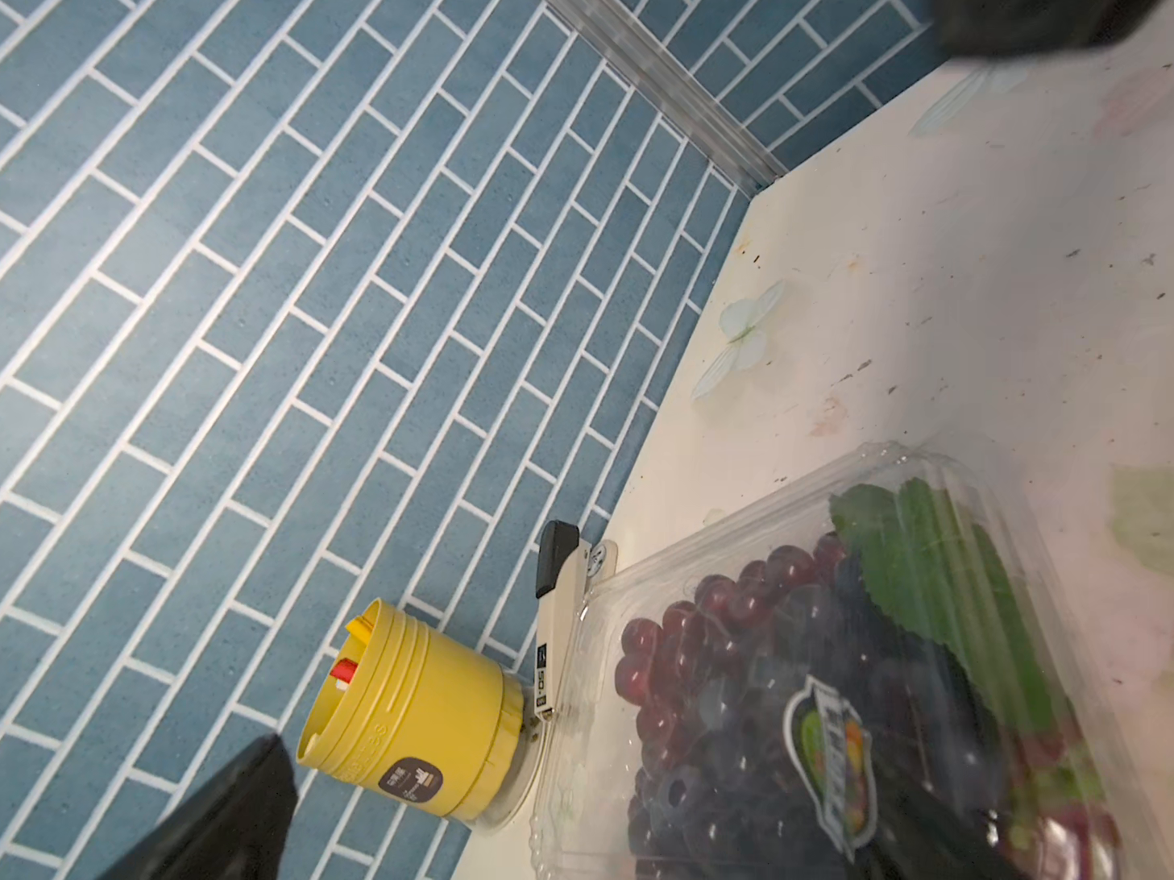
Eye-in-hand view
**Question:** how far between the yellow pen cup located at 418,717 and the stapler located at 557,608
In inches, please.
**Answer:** 4.6 in

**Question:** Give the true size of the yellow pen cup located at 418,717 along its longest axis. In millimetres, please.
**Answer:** 163 mm

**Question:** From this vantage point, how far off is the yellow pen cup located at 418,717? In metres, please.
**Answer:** 0.365 m

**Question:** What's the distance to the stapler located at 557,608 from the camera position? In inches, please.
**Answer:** 16.1 in

